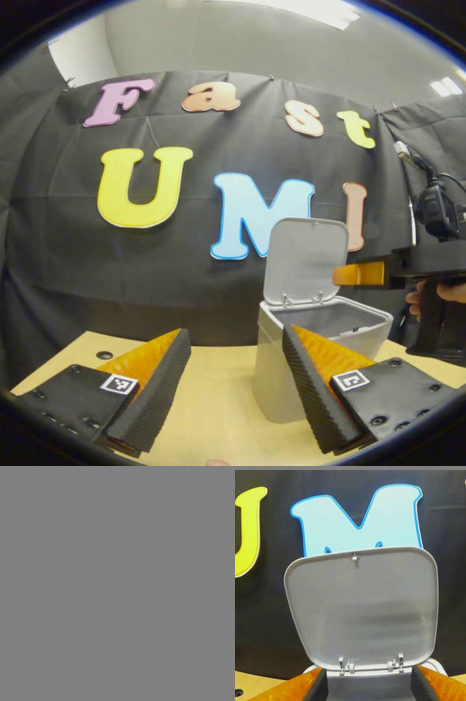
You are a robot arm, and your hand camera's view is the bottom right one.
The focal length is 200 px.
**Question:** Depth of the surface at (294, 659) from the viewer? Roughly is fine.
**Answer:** about 22 inches

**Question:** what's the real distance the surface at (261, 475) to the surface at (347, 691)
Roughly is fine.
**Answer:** about 26 inches

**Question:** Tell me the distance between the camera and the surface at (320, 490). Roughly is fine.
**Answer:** about 18 inches

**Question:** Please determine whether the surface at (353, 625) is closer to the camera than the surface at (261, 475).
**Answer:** yes

